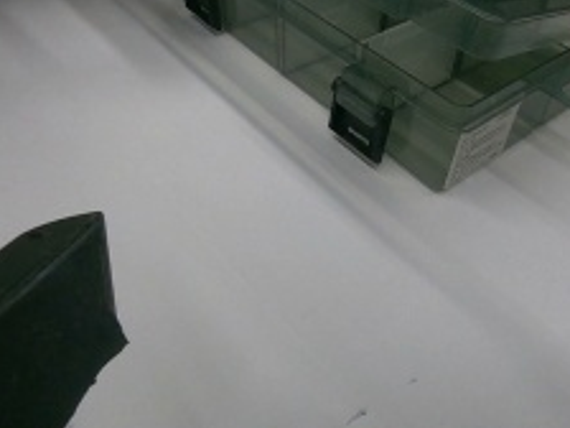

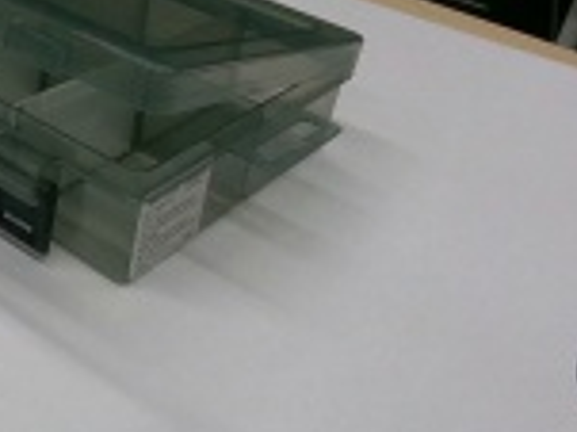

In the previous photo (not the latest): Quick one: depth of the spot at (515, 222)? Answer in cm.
19.4
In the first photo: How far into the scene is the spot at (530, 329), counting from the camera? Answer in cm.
16.5
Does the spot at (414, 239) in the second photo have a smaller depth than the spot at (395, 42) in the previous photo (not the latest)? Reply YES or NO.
NO
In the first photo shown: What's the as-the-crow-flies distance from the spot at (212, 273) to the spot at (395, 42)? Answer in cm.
11.0
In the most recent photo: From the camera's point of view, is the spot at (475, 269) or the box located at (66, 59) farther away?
spot at (475, 269)
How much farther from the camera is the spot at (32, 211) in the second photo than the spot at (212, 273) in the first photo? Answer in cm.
5.2
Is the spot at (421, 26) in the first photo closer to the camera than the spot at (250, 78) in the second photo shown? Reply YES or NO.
YES
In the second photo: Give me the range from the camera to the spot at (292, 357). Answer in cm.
23.7
